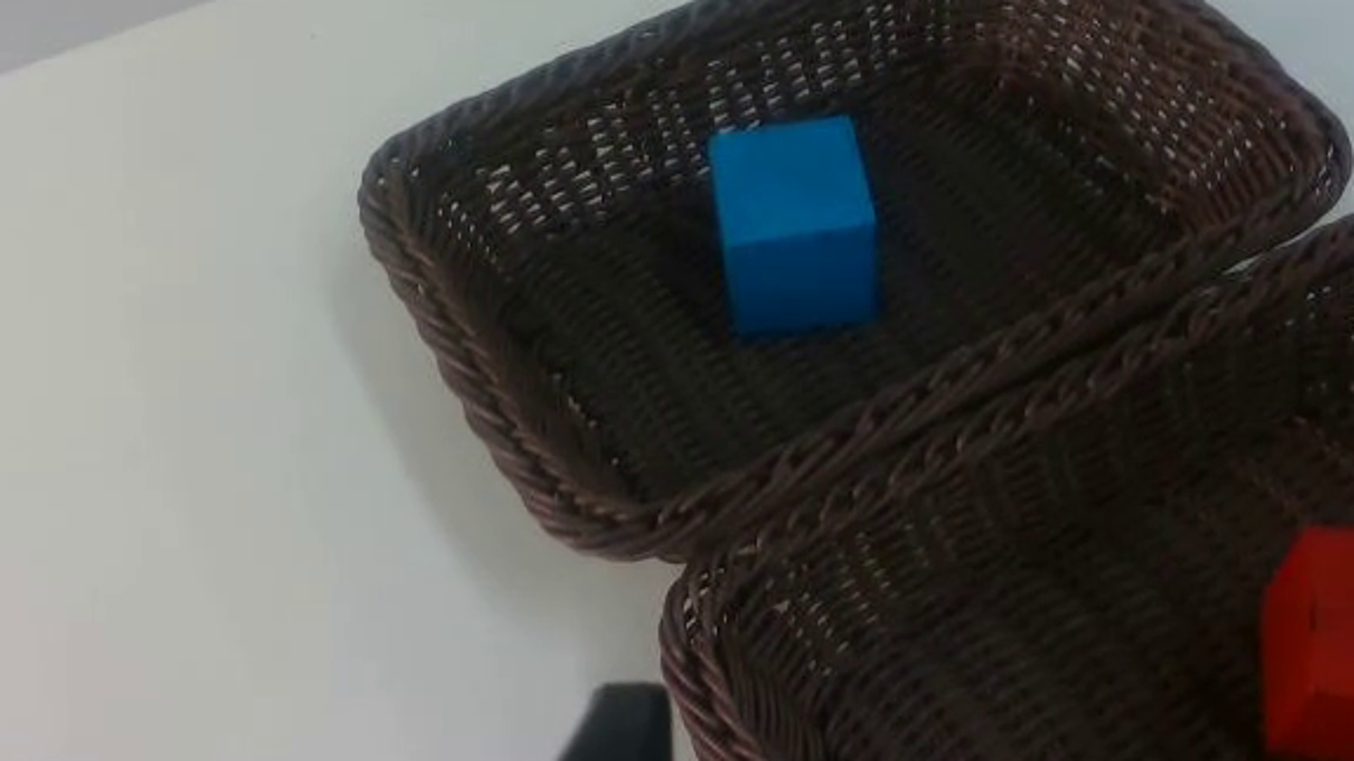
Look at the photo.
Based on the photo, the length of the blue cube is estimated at 0.069 meters.
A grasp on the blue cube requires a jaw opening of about 0.049 meters.
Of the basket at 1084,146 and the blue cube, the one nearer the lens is the blue cube.
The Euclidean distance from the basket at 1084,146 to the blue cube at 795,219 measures 0.144 meters.
